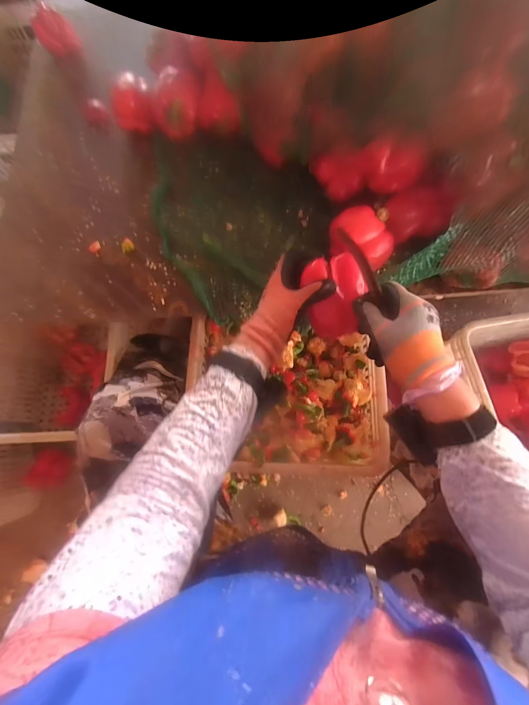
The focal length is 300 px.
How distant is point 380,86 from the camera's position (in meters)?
0.440

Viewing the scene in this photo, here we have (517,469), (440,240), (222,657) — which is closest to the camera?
(222,657)

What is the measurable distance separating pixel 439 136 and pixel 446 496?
0.471 metres

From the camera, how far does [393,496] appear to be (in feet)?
2.416

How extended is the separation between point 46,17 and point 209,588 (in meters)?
1.042

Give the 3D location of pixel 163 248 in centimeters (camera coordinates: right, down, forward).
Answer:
(-17.7, -18.3, 52.2)

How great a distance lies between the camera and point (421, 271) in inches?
17.21

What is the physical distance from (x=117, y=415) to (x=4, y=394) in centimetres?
54.8

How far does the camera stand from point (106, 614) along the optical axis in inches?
7.01

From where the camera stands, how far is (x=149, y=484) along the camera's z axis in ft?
0.905

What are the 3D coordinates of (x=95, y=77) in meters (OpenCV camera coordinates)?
(-0.373, -0.604, 0.651)

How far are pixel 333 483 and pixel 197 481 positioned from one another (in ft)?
1.807

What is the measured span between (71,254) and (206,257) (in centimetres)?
23.8

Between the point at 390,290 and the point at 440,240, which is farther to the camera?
the point at 440,240

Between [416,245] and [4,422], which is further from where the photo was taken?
[4,422]

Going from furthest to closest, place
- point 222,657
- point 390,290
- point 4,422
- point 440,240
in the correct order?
1. point 4,422
2. point 440,240
3. point 390,290
4. point 222,657

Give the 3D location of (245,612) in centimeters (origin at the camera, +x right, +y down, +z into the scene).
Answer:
(-1.2, 16.4, 19.0)

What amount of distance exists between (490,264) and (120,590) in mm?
549

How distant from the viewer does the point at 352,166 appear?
48.7 cm

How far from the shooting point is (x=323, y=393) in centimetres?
56.4

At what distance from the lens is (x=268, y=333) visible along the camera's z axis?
0.372 meters

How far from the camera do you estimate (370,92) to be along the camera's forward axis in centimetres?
44.7
